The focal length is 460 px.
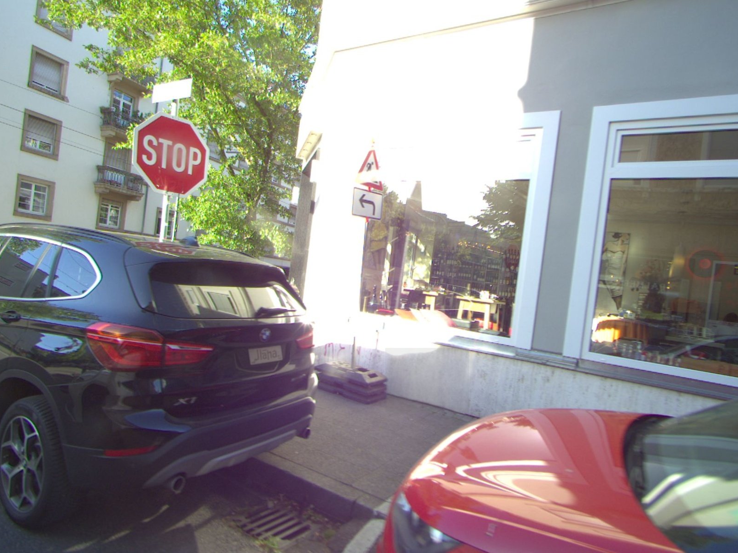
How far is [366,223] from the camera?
19.4ft

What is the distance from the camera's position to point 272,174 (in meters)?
14.3

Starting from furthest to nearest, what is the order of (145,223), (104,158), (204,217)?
(145,223) → (104,158) → (204,217)

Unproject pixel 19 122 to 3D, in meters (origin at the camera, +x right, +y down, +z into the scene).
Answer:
(-17.56, -7.42, 23.27)

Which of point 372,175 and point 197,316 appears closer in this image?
point 197,316

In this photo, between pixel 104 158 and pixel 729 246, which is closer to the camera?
pixel 729 246

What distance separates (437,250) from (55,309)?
13.8m

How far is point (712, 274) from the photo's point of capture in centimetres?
819

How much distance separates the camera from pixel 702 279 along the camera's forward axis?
8303 mm

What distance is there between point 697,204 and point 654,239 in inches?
59.3

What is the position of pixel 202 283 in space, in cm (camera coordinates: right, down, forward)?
(-99, 4, 272)

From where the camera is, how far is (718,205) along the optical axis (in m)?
7.20

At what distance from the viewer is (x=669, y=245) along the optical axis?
8574mm

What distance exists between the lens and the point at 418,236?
263 inches

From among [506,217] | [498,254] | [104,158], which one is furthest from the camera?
[104,158]

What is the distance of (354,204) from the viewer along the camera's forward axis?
205 inches

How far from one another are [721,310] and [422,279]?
8562mm

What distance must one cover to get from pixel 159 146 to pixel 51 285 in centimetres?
304

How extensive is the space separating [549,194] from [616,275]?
4.97 meters

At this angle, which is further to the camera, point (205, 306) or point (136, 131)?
point (136, 131)

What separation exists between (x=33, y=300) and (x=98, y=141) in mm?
28661

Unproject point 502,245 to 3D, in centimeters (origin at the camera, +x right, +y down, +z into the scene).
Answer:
(439, -98, 1494)

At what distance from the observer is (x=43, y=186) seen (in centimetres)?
2455
